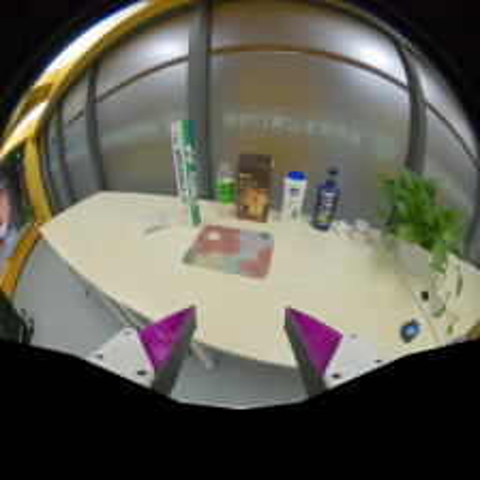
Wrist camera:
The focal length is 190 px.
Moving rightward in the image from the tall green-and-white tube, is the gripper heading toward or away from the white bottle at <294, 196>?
toward

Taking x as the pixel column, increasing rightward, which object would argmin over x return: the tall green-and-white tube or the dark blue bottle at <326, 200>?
the tall green-and-white tube

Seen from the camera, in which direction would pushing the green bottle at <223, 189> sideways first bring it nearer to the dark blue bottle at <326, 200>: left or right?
right

